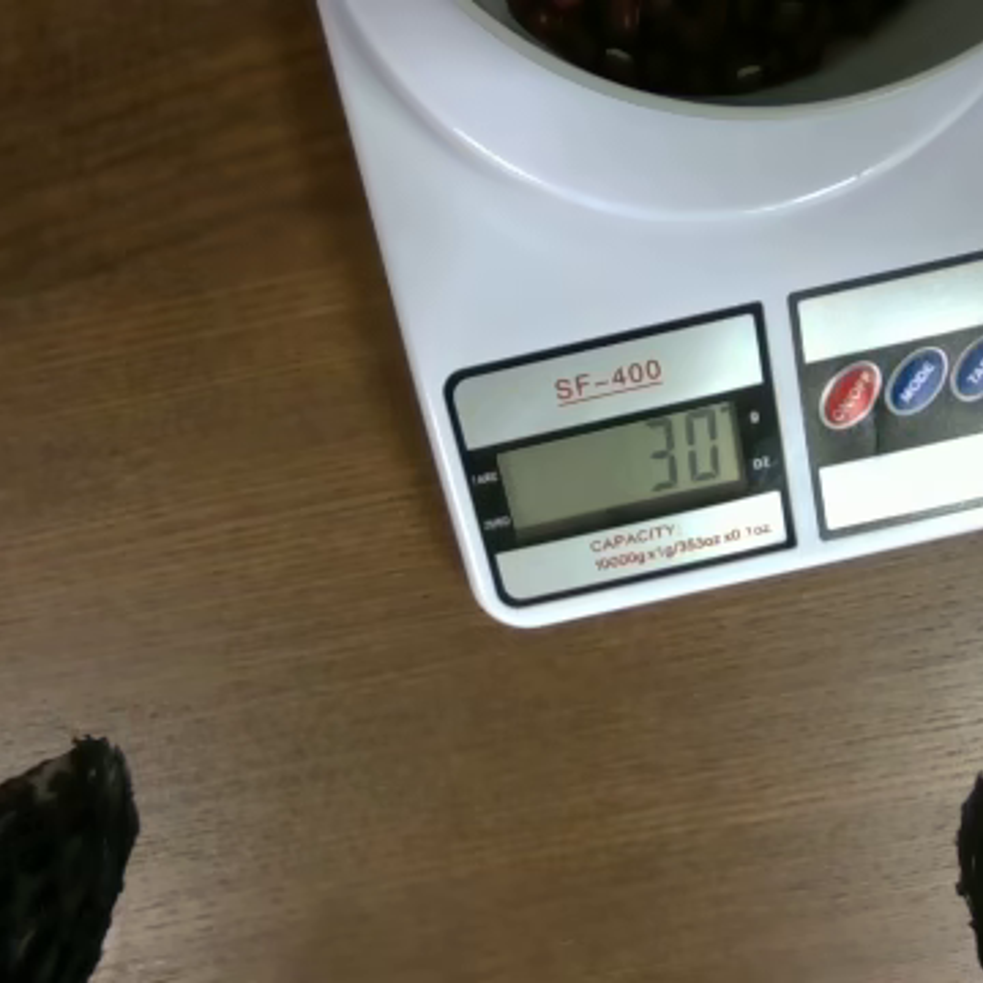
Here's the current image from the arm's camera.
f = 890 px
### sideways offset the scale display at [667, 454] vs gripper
Right 0.023 m.

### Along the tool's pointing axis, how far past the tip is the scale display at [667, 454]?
0.107 m.

